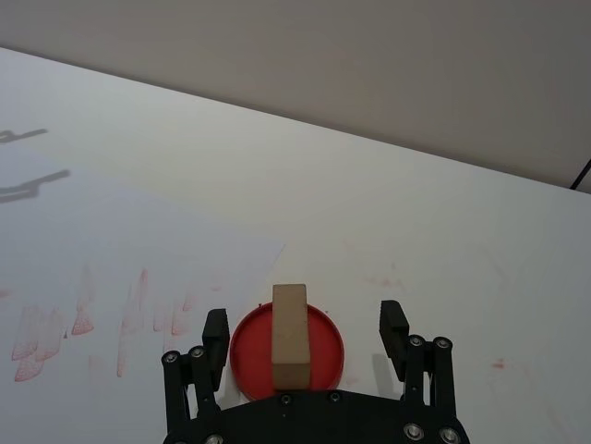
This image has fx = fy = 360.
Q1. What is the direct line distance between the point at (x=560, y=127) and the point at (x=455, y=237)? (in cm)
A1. 14.9 cm

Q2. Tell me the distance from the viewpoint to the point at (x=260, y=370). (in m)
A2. 0.192 m

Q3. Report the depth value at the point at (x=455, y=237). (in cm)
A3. 29.7 cm

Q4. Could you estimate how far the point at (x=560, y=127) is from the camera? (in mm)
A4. 325 mm

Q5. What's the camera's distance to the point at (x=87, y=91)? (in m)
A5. 0.432 m

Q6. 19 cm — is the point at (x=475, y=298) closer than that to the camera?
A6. no

